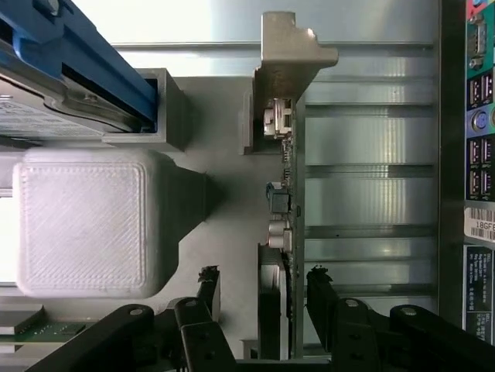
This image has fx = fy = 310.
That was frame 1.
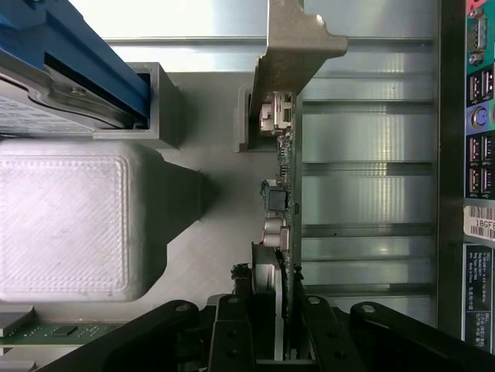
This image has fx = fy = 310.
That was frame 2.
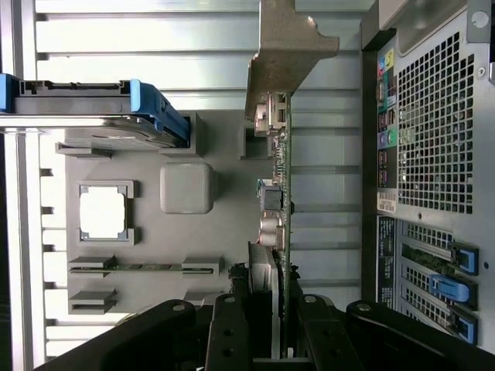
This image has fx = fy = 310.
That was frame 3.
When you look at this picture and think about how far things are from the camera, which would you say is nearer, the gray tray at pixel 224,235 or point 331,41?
point 331,41
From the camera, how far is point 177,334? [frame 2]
10 cm
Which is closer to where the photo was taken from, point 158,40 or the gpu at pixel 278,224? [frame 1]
the gpu at pixel 278,224
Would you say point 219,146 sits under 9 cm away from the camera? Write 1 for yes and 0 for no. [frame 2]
0
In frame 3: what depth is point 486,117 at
16 cm
